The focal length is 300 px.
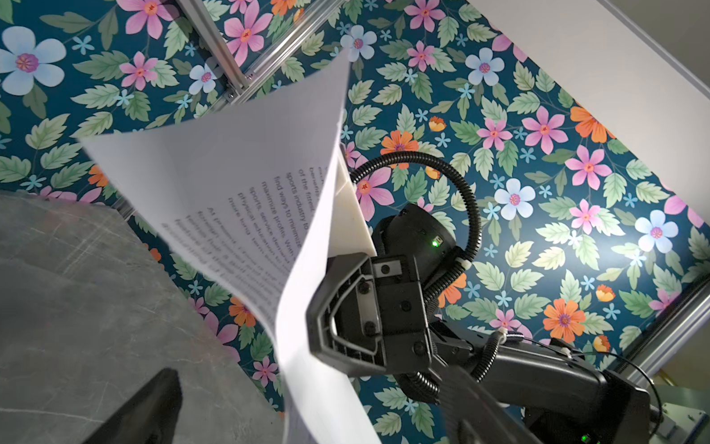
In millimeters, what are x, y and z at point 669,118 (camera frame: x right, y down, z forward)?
(805, -254, 884)

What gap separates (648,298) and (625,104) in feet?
1.530

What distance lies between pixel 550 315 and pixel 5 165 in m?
1.063

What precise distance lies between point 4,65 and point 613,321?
116.7cm

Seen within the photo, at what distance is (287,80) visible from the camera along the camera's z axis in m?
0.741

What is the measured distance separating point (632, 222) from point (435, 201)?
0.454 meters

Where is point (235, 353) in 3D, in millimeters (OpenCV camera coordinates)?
(-288, 292, 692)

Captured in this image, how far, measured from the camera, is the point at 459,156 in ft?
2.498

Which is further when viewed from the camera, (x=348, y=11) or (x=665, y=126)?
(x=665, y=126)

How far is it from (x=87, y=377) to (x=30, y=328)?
0.084 metres

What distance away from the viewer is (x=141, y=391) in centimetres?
7.7

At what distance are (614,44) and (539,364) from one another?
3.159 ft

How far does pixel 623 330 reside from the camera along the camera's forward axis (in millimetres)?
766

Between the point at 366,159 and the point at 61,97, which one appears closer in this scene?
the point at 61,97

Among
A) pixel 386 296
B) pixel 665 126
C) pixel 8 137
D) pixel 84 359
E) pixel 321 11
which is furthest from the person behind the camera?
pixel 665 126

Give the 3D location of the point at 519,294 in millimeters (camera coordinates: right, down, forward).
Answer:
(370, 155, 751)

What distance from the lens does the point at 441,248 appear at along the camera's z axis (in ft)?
0.929

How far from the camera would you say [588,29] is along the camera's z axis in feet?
2.952

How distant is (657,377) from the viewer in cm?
80.5

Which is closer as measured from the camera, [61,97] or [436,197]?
[61,97]

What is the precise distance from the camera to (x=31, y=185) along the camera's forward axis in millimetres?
436

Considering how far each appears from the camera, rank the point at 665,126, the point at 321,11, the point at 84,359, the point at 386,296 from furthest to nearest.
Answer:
the point at 665,126 > the point at 321,11 > the point at 84,359 > the point at 386,296

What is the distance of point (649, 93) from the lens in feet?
2.920
